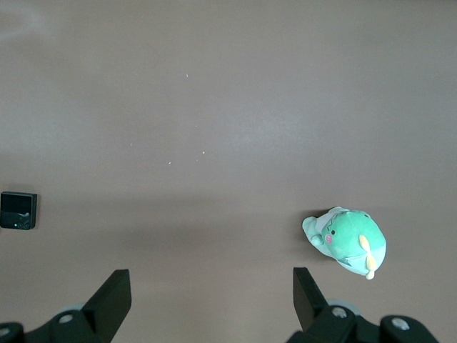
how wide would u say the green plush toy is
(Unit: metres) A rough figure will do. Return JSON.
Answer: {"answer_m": 0.10}
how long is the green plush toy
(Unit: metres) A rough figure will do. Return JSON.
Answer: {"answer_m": 0.15}
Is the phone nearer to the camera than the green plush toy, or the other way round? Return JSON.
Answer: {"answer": "green plush toy"}
